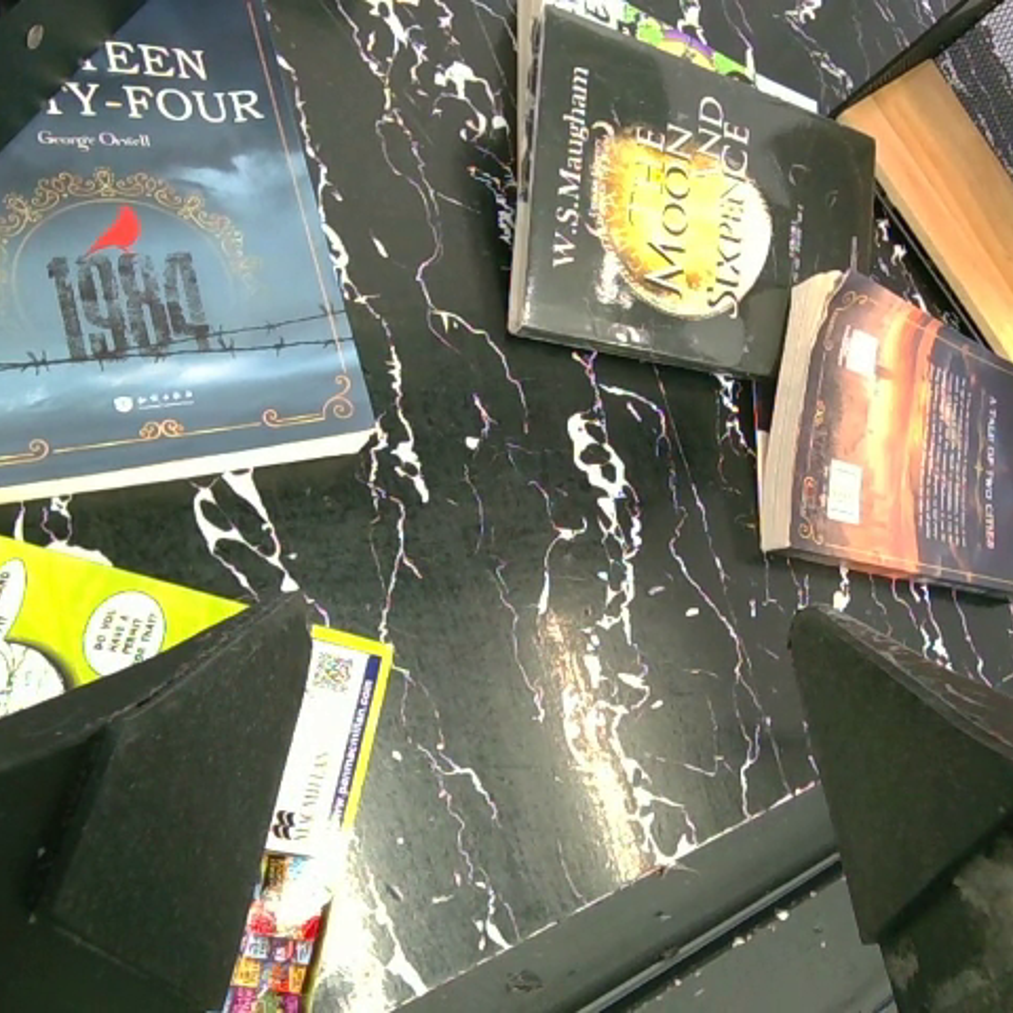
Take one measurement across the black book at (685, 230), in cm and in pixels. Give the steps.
True span ~ 15.1 cm
Endpoints: (662, 359), (714, 74)
Span in the image = sqrt((714 - 662)**2 + (359 - 74)**2) = 290 px
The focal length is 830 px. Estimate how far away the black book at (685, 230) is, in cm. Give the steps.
Distance from the camera = focal length * true span / span in the image = 830 * 15.1 / 290 = 43.2 cm
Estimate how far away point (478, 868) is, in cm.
30.9
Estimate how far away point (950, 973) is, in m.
0.091
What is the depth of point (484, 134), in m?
0.406
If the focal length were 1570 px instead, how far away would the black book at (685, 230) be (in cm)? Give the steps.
Distance from the camera = focal length * true span / span in the image = 1570 * 15.1 / 290 = 81.7 cm
